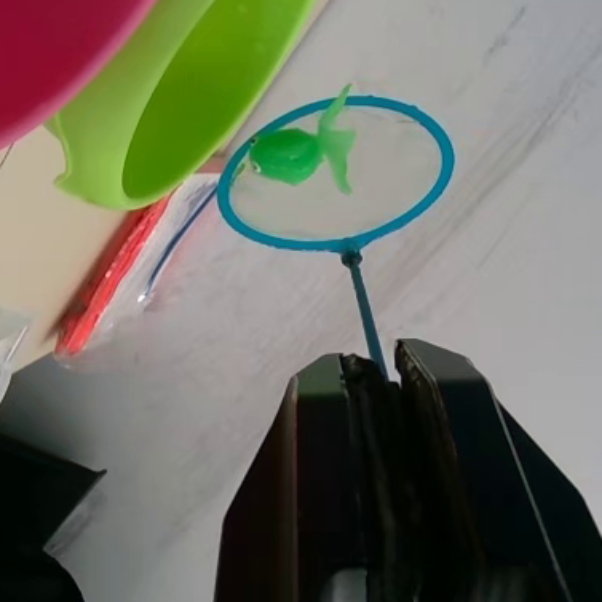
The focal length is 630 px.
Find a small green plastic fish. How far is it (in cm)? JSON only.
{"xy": [286, 154], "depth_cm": 18.9}
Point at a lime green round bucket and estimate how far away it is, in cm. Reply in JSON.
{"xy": [251, 18], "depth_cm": 23.2}
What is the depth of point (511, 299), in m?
0.69
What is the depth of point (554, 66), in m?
0.63
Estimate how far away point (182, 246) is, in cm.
72.1
